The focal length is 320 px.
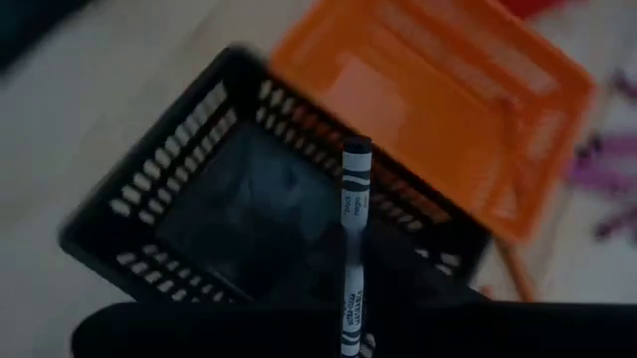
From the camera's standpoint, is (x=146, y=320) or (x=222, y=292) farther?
(x=222, y=292)

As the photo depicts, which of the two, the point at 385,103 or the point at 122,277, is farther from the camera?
the point at 385,103

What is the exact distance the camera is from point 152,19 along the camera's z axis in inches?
7.50

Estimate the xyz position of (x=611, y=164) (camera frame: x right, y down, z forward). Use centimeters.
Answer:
(21.5, -1.1, 23.8)

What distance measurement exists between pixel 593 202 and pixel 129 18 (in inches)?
13.11

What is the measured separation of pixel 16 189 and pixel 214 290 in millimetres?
112

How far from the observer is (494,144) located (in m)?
0.221

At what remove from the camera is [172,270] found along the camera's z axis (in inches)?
5.91

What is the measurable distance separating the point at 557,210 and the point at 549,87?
8.9 cm

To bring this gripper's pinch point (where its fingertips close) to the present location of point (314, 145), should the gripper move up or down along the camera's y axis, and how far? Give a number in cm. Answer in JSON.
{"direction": "up", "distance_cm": 3.7}

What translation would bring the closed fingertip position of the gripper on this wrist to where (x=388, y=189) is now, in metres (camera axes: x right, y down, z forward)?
(0.024, -0.014, 0.061)

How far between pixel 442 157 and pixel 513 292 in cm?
9.9

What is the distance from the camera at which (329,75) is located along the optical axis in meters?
0.202

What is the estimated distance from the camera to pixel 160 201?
0.529ft

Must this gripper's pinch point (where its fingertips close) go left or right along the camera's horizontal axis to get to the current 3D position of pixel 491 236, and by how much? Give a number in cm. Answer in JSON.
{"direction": "right", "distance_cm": 6.9}

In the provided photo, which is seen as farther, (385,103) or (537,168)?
(385,103)

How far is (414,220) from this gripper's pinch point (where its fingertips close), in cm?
8.3

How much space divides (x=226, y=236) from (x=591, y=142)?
10.59 inches

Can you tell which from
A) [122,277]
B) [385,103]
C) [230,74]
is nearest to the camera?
[122,277]

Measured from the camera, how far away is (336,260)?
3.00 inches

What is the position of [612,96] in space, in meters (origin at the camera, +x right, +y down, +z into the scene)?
(0.230, -0.066, 0.254)

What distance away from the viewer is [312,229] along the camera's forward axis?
18.7 centimetres

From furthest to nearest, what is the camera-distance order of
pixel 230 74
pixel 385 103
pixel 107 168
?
pixel 385 103, pixel 107 168, pixel 230 74

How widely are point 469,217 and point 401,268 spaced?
9.4 cm

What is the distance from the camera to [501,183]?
194mm

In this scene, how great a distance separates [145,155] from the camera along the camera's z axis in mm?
131

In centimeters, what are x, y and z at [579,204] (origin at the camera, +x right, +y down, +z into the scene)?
(18.5, 1.8, 23.1)
